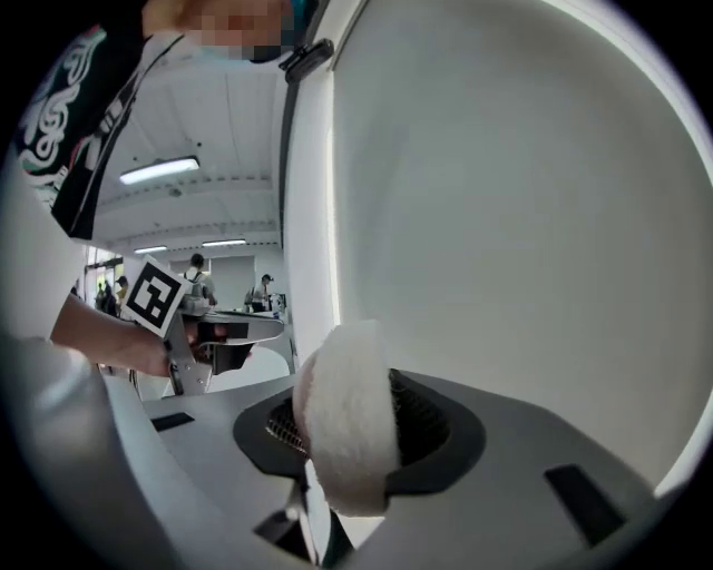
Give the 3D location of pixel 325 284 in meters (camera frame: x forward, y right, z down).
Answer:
(0.661, -0.127, -0.006)

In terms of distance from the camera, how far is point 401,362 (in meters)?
0.315

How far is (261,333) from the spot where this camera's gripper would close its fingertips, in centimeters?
13.9

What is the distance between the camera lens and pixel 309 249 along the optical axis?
25.31 inches

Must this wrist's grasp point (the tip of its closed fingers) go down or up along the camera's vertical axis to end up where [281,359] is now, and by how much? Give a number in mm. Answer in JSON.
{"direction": "down", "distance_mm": 428}

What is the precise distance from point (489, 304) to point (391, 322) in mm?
207

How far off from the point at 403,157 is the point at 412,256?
0.185 metres

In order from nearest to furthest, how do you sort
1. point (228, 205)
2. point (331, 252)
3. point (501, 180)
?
point (501, 180) → point (331, 252) → point (228, 205)

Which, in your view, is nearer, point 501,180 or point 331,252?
point 501,180

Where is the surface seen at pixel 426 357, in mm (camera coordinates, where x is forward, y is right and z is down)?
(254, 112, 119)

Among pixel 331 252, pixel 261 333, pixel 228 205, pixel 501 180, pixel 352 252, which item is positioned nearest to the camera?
pixel 501 180

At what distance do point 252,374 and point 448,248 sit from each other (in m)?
1.143

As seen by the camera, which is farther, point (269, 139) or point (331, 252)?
point (269, 139)

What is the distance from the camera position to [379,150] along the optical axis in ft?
1.063

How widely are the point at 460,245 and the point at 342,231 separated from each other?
0.457 m

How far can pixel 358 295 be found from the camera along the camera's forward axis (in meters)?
0.493

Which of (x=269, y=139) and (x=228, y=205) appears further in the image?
(x=228, y=205)

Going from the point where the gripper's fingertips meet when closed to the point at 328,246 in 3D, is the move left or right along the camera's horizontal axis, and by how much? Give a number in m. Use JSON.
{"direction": "left", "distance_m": 0.115}

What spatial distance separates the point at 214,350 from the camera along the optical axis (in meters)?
0.176

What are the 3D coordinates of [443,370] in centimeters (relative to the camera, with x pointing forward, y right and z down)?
(21.9, 12.8, 12.5)

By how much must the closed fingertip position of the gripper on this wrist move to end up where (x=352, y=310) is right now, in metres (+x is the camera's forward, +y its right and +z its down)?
(0.436, -0.010, 0.026)

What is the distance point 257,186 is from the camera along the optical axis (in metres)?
2.334

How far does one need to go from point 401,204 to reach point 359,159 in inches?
10.42

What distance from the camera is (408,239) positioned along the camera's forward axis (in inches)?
10.86

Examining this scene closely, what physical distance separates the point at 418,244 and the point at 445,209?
6.9 cm

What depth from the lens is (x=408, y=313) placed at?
29.2cm

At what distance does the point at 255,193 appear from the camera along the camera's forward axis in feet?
7.911
